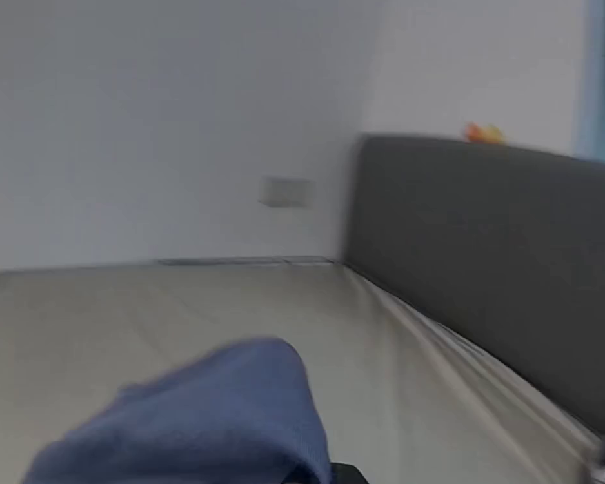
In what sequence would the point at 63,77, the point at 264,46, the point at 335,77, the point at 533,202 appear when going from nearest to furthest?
the point at 533,202, the point at 63,77, the point at 264,46, the point at 335,77

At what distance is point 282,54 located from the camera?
1.166 metres

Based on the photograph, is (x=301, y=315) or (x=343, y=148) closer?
(x=301, y=315)

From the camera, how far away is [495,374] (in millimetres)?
679

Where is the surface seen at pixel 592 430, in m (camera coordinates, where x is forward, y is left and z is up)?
(0.469, -0.536, -0.322)

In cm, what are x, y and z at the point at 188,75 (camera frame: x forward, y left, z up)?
(107.0, 35.7, 53.3)

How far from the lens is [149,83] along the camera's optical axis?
1.027 meters

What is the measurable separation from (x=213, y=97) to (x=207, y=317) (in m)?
0.707

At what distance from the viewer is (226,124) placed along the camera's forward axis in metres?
1.161

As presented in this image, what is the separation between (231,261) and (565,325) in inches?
40.59

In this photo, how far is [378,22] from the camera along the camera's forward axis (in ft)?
4.017

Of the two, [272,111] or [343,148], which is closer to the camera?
[272,111]

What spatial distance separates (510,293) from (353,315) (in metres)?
0.402

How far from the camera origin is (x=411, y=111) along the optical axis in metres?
1.075

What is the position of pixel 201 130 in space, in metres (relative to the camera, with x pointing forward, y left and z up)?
(1.135, 0.322, 0.366)

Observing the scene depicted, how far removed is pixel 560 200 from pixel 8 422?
1027mm

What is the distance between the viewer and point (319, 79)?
1.241 m

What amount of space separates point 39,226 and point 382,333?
1.072 metres

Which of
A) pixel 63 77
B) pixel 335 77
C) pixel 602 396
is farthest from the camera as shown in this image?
pixel 335 77

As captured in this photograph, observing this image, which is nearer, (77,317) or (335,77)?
(77,317)

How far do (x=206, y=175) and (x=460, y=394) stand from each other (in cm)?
97.8

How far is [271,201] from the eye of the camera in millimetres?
1297

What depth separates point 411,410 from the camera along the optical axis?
567 millimetres
